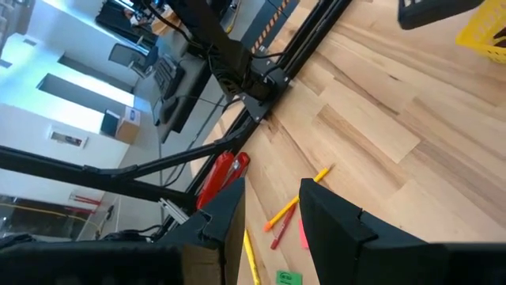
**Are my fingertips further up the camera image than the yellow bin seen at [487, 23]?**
No.

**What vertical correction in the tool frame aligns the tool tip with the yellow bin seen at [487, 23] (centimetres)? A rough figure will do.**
Up 8 cm.

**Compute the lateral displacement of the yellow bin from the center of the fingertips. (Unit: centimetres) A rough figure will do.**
Right 25 cm.

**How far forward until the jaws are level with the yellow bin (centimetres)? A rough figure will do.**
21 cm.

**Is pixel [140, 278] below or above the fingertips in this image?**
Below.

